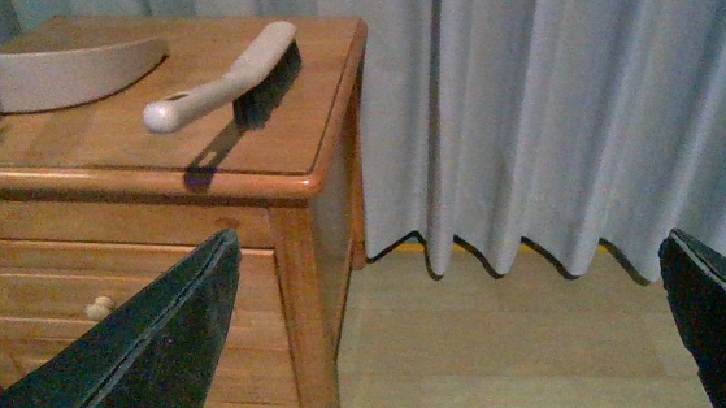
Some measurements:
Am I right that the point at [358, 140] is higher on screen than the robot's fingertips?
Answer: yes
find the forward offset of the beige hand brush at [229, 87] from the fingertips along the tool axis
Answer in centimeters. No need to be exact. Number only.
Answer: 33
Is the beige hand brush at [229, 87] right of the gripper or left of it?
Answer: left
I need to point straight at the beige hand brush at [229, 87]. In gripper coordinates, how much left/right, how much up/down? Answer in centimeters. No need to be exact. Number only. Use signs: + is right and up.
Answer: (-16, -12)
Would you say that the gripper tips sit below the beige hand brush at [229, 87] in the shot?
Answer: yes
